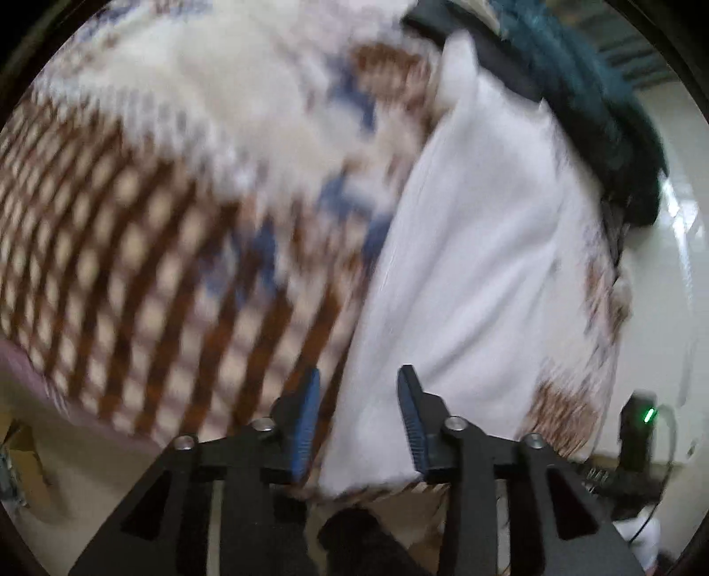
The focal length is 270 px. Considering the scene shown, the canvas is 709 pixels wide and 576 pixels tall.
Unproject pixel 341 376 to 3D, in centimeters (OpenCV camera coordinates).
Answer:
(-1.1, 5.2, 17.9)

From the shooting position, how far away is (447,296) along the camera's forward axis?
21.2 cm

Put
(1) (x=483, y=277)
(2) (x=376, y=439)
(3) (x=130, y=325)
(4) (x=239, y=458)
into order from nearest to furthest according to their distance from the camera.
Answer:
(4) (x=239, y=458), (3) (x=130, y=325), (2) (x=376, y=439), (1) (x=483, y=277)

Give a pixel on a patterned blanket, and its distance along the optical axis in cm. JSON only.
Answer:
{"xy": [132, 247], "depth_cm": 12.0}

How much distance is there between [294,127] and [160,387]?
199 millimetres

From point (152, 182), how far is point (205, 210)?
46mm

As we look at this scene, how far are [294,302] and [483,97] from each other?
37.0 centimetres

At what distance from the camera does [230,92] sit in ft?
0.47

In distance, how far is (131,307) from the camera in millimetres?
120

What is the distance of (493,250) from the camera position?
9.70 inches

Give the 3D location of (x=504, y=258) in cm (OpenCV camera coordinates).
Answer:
(15.8, -4.4, 25.4)

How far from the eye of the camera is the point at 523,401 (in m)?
0.27

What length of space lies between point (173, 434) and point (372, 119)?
284mm

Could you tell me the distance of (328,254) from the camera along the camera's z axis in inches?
6.92

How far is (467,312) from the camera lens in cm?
22.3

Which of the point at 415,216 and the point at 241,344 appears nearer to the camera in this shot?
the point at 241,344

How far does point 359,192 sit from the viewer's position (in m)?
0.19

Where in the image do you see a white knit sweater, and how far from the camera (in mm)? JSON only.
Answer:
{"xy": [479, 247], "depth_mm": 236}
